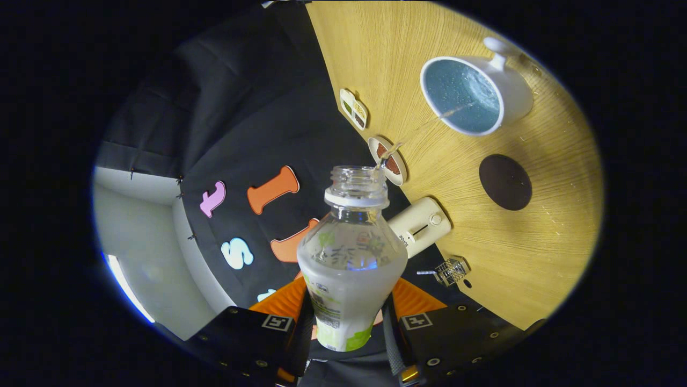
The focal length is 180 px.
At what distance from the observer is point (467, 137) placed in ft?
0.62

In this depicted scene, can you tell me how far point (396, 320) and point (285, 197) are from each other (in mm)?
776

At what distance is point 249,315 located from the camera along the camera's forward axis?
0.06m

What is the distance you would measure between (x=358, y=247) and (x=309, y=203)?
692 mm

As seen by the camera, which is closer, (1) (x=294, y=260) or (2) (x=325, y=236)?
(2) (x=325, y=236)

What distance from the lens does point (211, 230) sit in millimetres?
865

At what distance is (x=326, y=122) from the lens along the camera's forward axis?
78.0 centimetres

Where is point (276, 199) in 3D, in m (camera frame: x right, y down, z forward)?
(-0.338, -0.004, 0.782)

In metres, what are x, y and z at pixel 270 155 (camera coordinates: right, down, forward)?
(-0.396, -0.267, 0.817)

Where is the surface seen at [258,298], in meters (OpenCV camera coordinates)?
(-0.515, 0.646, 0.771)

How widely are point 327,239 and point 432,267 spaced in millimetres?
774

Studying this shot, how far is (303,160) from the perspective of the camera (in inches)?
30.67

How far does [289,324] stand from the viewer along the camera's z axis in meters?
0.06

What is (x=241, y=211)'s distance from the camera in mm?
818

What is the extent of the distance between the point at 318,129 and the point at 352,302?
2.802 feet

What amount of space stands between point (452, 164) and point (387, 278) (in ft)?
0.90

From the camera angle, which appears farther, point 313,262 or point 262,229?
point 262,229

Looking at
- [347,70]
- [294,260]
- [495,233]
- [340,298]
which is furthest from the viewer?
[294,260]

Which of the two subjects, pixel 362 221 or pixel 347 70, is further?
pixel 347 70

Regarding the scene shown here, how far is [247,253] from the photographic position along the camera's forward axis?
0.79 meters

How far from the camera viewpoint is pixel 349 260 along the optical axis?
0.08m

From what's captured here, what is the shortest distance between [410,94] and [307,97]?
0.81 meters

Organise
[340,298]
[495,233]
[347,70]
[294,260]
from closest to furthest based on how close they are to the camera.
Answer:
[340,298], [495,233], [347,70], [294,260]
